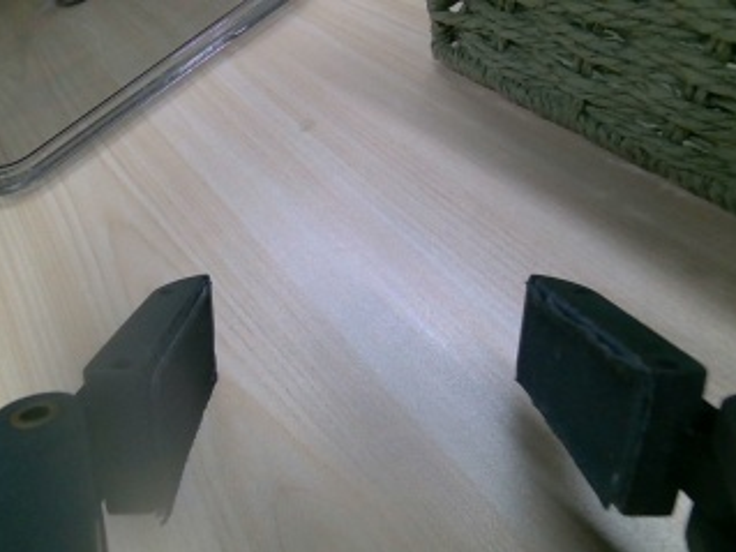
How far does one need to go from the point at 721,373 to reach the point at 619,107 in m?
0.070

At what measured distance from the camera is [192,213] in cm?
17.5

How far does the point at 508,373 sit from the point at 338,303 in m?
0.049

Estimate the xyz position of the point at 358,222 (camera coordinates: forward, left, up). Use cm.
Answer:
(15.7, 0.3, 1.7)

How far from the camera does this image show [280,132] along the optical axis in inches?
7.34

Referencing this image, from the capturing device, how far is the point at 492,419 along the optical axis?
0.120 metres

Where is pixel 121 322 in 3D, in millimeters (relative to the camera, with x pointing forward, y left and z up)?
(158, 81, -15)

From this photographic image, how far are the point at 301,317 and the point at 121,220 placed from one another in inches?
3.52

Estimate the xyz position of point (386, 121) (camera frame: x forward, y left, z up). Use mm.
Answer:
(177, -6, 54)

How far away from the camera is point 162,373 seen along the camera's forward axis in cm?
6.9

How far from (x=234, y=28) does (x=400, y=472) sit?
0.205 metres

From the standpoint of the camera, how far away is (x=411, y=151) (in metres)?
0.167

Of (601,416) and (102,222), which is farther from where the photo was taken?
(102,222)

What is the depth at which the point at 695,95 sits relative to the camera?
0.395 feet

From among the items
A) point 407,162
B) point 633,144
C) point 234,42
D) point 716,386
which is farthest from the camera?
point 234,42

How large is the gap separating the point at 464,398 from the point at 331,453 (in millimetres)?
35

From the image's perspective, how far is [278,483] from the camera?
122mm

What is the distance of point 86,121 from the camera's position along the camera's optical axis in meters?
0.209

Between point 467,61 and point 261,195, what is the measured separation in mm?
83

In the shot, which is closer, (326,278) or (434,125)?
(326,278)

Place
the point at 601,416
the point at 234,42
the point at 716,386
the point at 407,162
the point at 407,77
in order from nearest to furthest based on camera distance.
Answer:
the point at 601,416
the point at 716,386
the point at 407,162
the point at 407,77
the point at 234,42

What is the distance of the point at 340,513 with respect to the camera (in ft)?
0.382

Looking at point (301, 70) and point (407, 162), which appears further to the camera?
point (301, 70)
